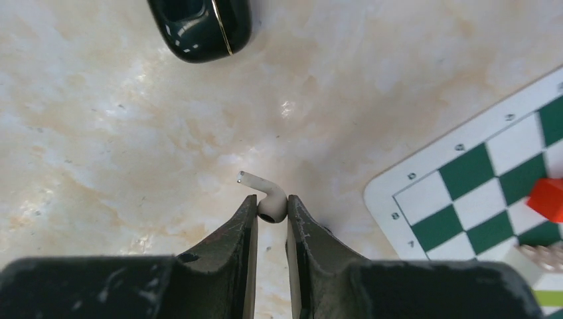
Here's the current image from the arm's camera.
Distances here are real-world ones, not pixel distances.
* **distance from the point at x=112, y=177 to the point at x=166, y=141:** 1.7 inches
* **the point at x=425, y=162 depth:** 8.0 inches
* **real distance the point at x=476, y=209 to the point at x=40, y=135:** 12.1 inches
* **the point at x=476, y=209 depth (from camera):** 9.0 inches
